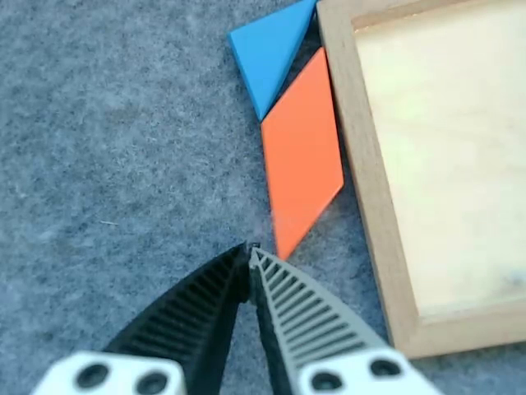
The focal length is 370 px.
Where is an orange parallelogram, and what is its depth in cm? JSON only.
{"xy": [298, 127], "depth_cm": 12.4}
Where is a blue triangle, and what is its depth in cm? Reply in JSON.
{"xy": [265, 44], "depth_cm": 12.8}
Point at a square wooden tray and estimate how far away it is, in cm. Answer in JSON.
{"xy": [428, 73], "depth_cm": 12.5}
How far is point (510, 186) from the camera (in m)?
0.122
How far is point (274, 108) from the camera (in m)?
0.125
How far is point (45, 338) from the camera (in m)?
0.137
